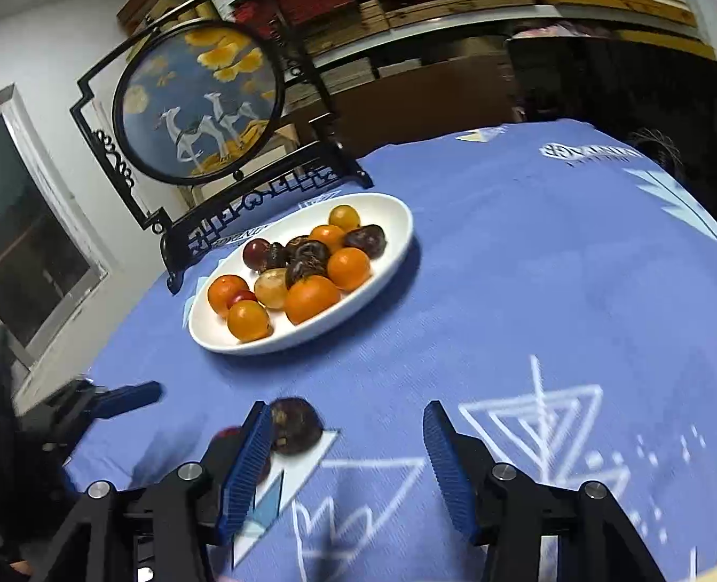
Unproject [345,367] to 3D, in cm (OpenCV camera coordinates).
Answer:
(-0.9, 5.6, 23.8)

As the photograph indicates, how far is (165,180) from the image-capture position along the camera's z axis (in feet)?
1.605

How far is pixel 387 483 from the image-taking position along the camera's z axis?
158 millimetres

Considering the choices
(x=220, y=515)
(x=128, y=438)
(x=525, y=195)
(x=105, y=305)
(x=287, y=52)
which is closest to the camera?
(x=220, y=515)

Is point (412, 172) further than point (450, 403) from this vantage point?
Yes

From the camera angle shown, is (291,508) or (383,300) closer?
(291,508)

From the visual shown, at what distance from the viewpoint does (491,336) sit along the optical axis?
0.209 metres

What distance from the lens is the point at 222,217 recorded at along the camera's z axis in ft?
1.831

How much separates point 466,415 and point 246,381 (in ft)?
0.602

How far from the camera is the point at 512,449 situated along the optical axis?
14.5 cm

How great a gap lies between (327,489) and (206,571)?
0.139 metres

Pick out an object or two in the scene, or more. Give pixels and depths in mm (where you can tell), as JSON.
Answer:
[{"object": "dark brown wrinkled fruit", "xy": [297, 424], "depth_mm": 186}, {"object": "black stand", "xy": [198, 106], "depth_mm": 447}, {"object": "red fruit", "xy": [228, 432]}, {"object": "white oval plate", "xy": [390, 261]}, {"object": "window", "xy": [0, 239]}]

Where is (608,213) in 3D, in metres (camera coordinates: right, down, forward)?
(0.243, -0.083, 0.247)

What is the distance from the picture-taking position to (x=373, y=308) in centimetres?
27.8

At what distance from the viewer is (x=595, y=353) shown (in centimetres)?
16.3

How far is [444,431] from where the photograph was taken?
0.096 m

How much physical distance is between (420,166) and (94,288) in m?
1.410

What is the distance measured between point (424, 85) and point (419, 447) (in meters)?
1.199
